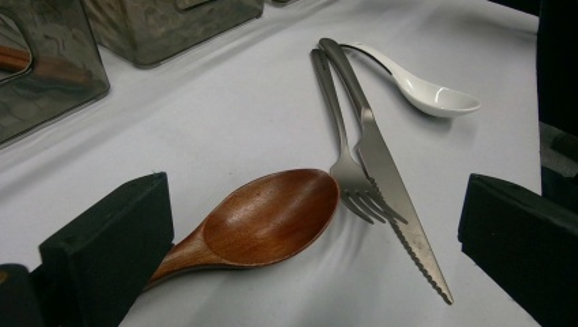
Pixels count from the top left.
From the brown wooden spoon located at (273, 218), how far is the metal fork located at (341, 143)? Answer in a sentence. The estimated distance from the metal fork located at (341, 143) to the brown wooden spoon located at (273, 218) is 76 mm.
Which would the camera see as farther away: the white ceramic spoon located at (430, 93) or the metal fork located at (341, 143)? Answer in a sentence. Of the white ceramic spoon located at (430, 93) and the metal fork located at (341, 143), the one sitting further away is the white ceramic spoon.
Using depth, how far is the white ceramic spoon located at (430, 93) from pixel (396, 177)? Answer in a sentence. The segment joining the white ceramic spoon located at (430, 93) and pixel (396, 177) has a length of 94 mm.
The serrated knife located at (389, 184) vs pixel (355, 294): how much deeper into the scene is the first? Answer in a sentence. The serrated knife located at (389, 184) is more remote from the camera than pixel (355, 294) by 40 mm.
